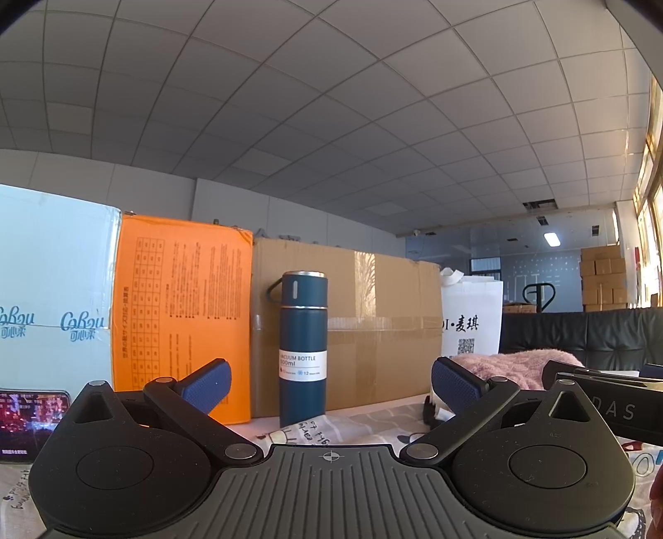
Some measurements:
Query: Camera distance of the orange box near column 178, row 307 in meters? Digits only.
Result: 0.37
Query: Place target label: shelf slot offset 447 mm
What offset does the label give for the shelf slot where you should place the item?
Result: The label gives a shelf slot offset of 447 mm.
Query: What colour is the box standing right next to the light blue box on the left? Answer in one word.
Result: Orange
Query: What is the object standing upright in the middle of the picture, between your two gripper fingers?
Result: A dark blue vacuum bottle
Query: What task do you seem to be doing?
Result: You seem to be lining up the open gripper with the bottle to grasp it.
